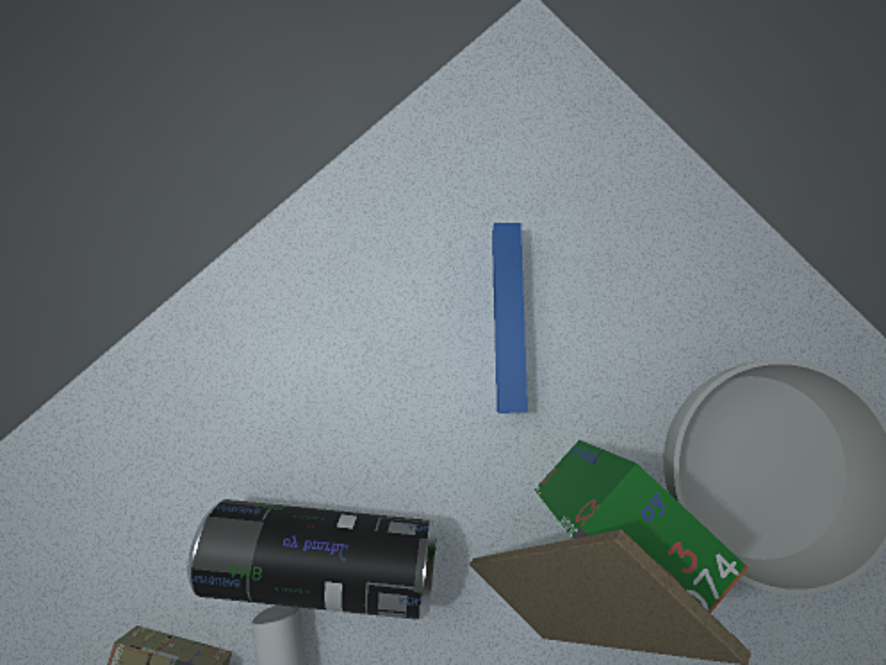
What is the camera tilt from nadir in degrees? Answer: 6
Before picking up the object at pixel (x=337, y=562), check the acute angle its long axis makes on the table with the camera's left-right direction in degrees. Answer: 6
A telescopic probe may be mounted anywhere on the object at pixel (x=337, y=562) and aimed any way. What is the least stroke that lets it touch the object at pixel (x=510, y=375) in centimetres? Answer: 7.6
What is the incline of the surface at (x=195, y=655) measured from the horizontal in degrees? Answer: 89
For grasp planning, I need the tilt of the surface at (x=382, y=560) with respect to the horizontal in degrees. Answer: 22
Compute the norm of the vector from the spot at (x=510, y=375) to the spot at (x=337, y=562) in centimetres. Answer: 14.5
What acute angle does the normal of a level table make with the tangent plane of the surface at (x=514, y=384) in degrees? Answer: 90
